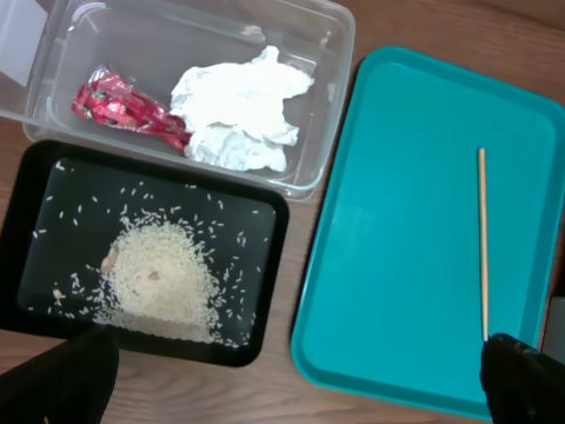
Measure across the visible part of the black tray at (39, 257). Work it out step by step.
True size: about 27.7 cm
Edge pixels: (2, 229), (272, 287)
Apparent size = sqrt((272 - 2)^2 + (287 - 229)^2) = 276 px
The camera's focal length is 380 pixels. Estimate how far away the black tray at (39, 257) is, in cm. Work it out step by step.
Depth = focal length * true size / apparent size = 380 * 27.7 / 276 = 38.1 cm
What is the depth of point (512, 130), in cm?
50.3
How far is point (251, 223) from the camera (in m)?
0.439
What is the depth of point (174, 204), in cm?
42.5
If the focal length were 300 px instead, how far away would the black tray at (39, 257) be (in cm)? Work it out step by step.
Depth = focal length * true size / apparent size = 300 * 27.7 / 276 = 30.1 cm
